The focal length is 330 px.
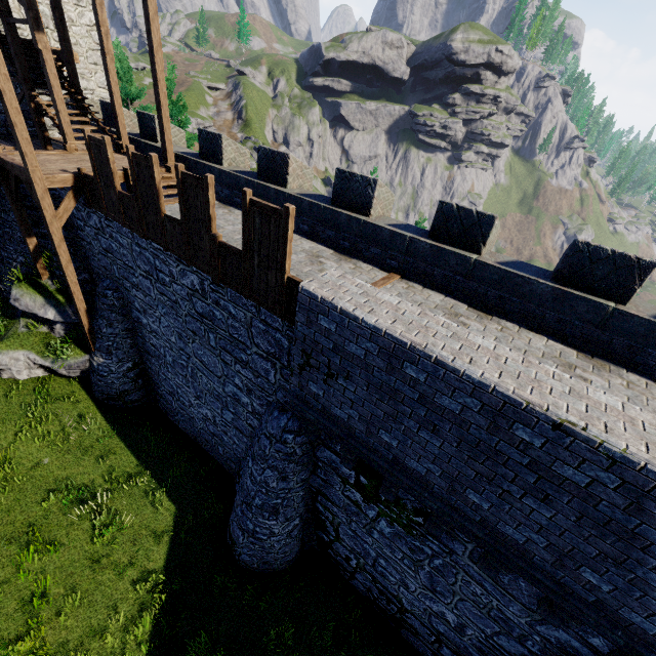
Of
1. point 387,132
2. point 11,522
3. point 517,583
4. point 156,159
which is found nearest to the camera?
point 517,583

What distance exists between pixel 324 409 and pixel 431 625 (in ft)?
20.8

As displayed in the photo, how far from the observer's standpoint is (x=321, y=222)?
9445mm

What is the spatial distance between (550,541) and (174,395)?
463 inches

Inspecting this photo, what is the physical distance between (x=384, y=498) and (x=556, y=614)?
3.12 m

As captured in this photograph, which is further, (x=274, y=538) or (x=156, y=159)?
(x=274, y=538)

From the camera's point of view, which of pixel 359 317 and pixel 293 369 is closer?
pixel 359 317

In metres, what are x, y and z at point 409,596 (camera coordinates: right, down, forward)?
(1.96, 6.46, 7.90)

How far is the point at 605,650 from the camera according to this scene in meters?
5.07

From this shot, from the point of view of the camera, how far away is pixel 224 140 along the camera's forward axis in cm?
1095

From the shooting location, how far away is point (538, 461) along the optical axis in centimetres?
399

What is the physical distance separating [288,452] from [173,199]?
8905mm

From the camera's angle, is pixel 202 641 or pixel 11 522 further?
pixel 11 522

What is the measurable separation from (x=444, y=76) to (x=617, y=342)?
89.1m

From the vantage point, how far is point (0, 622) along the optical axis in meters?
7.23

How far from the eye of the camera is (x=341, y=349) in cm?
529

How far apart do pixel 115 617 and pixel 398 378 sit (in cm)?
946

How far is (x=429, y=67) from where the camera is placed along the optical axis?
73.8 metres

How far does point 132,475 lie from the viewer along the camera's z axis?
1090 centimetres

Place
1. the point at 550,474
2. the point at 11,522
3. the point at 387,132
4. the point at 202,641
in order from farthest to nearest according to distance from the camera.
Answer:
the point at 387,132 → the point at 11,522 → the point at 202,641 → the point at 550,474

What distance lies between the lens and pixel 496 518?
472 centimetres

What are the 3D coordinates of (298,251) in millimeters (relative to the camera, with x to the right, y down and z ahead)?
(-793, -2073, 8906)

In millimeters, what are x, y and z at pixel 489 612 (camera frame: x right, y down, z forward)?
(3132, 5518, 6363)
